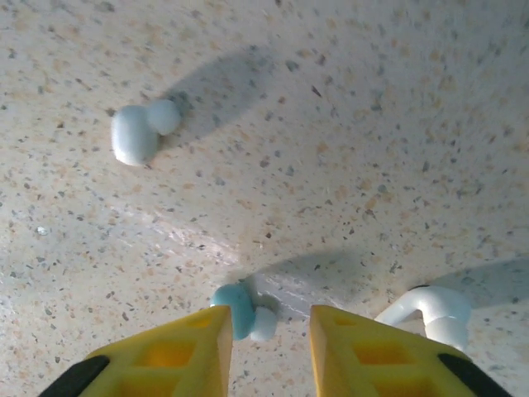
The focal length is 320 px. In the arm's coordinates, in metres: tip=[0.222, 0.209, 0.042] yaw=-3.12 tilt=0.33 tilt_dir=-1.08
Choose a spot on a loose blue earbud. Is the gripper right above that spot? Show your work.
Loose blue earbud: pixel (240, 310)
Going straight down, the gripper lands at: (283, 276)
Error right in the picture ≈ -0.015 m
Error up in the picture ≈ -0.010 m
Picture right, in the arm's axes = (cos(yaw), sin(yaw)) = (cos(-3.12), sin(-3.12)) = (-1.000, -0.022)
Picture up, in the arm's axes = (-sin(yaw), cos(yaw)) = (0.022, -1.000)
Move = error right × picture right + error up × picture up = -0.015 × (-1.000, -0.022) + (-0.010) × (0.022, -1.000) = (0.015, 0.010) m
New position = tip + move = (0.222, 0.209) + (0.015, 0.010) = (0.237, 0.219) m
Distance to move = √(0.015² + 0.010²) = 0.018 m
Lined up (within 0.02 m)? 0.018 < 0.02, so yes
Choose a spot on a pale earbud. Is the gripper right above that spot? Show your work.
Pale earbud: pixel (136, 132)
Going straight down, the gripper lands at: (283, 276)
Error right in the picture ≈ -0.049 m
Error up in the picture ≈ 0.055 m
Picture right, in the arm's axes = (cos(yaw), sin(yaw)) = (cos(-3.12), sin(-3.12)) = (-1.000, -0.022)
Picture up, in the arm's axes = (-sin(yaw), cos(yaw)) = (0.022, -1.000)
Move = error right × picture right + error up × picture up = -0.049 × (-1.000, -0.022) + 0.055 × (0.022, -1.000) = (0.050, -0.054) m
New position = tip + move = (0.222, 0.209) + (0.050, -0.054) = (0.272, 0.155) m
Distance to move = √(0.050² + (-0.054)²) = 0.074 m
Lined up (within 0.02 m)? 0.074 ≥ 0.02, so no
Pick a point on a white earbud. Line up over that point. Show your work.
White earbud: pixel (434, 313)
Going straight down, the gripper lands at: (283, 276)
Error right in the picture ≈ 0.052 m
Error up in the picture ≈ -0.005 m
Picture right, in the arm's axes = (cos(yaw), sin(yaw)) = (cos(-3.12), sin(-3.12)) = (-1.000, -0.022)
Picture up, in the arm's axes = (-sin(yaw), cos(yaw)) = (0.022, -1.000)
Move = error right × picture right + error up × picture up = 0.052 × (-1.000, -0.022) + (-0.005) × (0.022, -1.000) = (-0.052, 0.004) m
New position = tip + move = (0.222, 0.209) + (-0.052, 0.004) = (0.170, 0.213) m
Distance to move = √((-0.052)² + 0.004²) = 0.052 m
Lined up before the move (within 0.02 m)? 0.052 ≥ 0.02, so no
